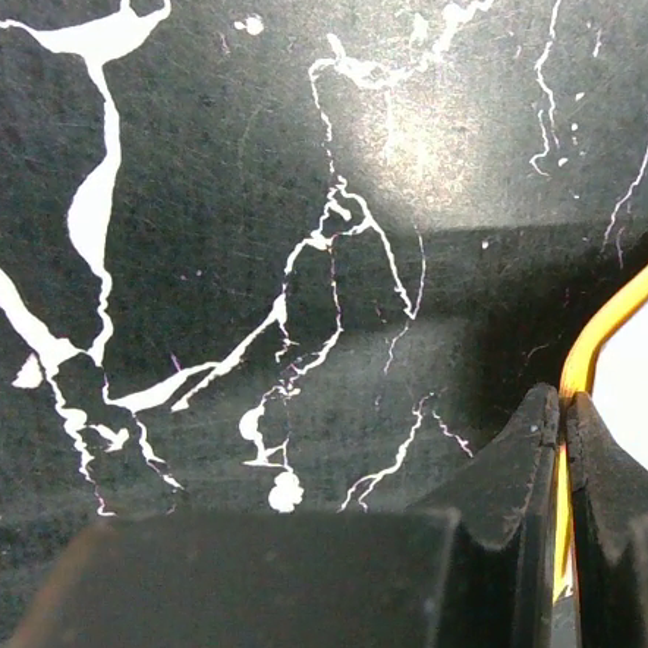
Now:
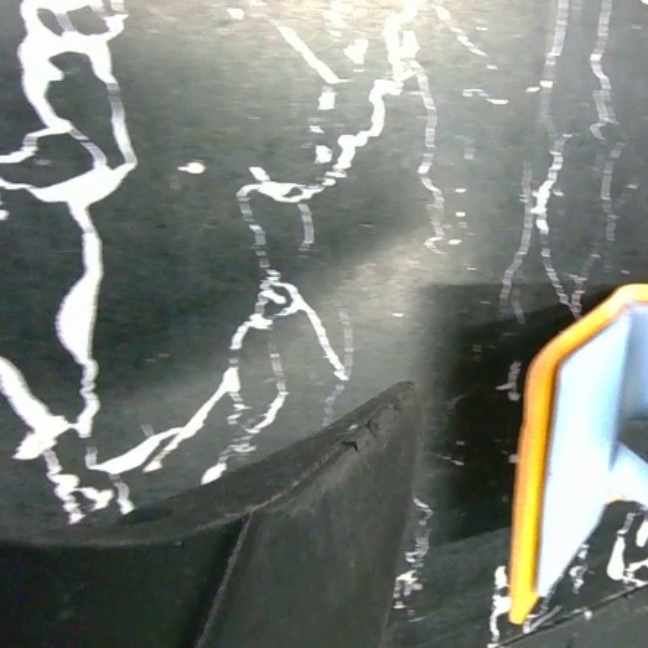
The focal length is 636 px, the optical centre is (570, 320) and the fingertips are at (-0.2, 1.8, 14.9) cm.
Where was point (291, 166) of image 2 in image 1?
[377, 39]
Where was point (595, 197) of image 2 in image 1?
out of view
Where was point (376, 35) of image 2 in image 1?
out of view
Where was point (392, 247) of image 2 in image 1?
[487, 160]
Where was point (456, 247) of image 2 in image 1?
[562, 168]
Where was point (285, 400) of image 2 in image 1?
[340, 338]
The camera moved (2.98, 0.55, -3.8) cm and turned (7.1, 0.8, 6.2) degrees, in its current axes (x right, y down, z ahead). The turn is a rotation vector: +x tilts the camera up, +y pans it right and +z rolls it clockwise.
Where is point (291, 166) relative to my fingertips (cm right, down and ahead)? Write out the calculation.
In image 1: (377, 39)
Lens distortion: small
With the camera's turn undone = (377, 39) rotated by (-7.1, -0.8, -6.2) degrees = (352, 149)
Disparity in x = 352 − 291 = 61 px
Pixels from centre = 352 − 570 = -218 px
Depth = (focal length × move right − pixels from centre × move ahead) / disparity = (636 × 2.98 − (-218) × (-3.8)) / 61 = (1895.28 − 828.4) / 61 = 1066.88 / 61 = 17.5 cm
Right of the camera = (x − centre x) × depth / focal length = (291 − 570) × 17.5 / 636 = -7.7 cm
Down from the camera = (y − centre y) × depth / focal length = (166 − 320) × 17.5 / 636 = -4.2 cm
From the fingertips = (right, down, depth) − fingertips = (-7.7, -4.2, 17.5) − (-0.2, 1.8, 14.9) = (-7.5, -6.0, 2.6) cm
Between the fingers? no
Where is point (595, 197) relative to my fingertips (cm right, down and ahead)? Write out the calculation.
In image 1: out of view, so can't triangulate
Estimated depth ≈ 23.1 cm
Right of the camera = (x − centre x) × depth / focal length = (595 − 570) × 23.1 / 636 = 0.9 cm
Down from the camera = (y − centre y) × depth / focal length = (197 − 320) × 23.1 / 636 = -4.5 cm
From the fingertips = (right, down, depth) − fingertips = (0.9, -4.5, 23.1) − (-0.2, 1.8, 14.9) = (1.1, -6.3, 8.2) cm
Between the fingers? no
